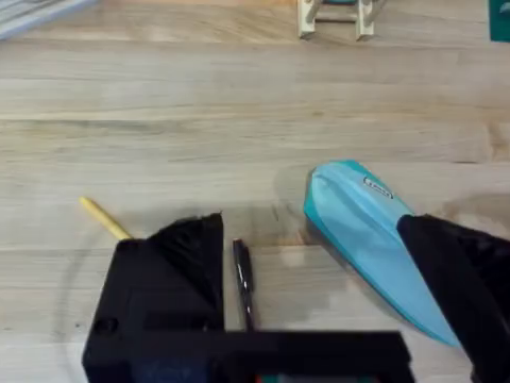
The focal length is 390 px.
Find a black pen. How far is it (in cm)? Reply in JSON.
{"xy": [240, 250], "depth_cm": 40.0}
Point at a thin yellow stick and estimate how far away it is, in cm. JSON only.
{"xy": [98, 213], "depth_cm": 39.8}
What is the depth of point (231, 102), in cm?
42.9
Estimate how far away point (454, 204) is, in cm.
43.1
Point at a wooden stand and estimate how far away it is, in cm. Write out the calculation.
Position in the image: (362, 20)
Endpoints: (299, 20), (374, 20)
Apparent size = 374 - 299 = 75 px
Physical size: about 8.3 cm
Distance = focal length * physical size / apparent size = 390 * 8.3 / 75 = 43.2 cm
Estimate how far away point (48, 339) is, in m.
0.385
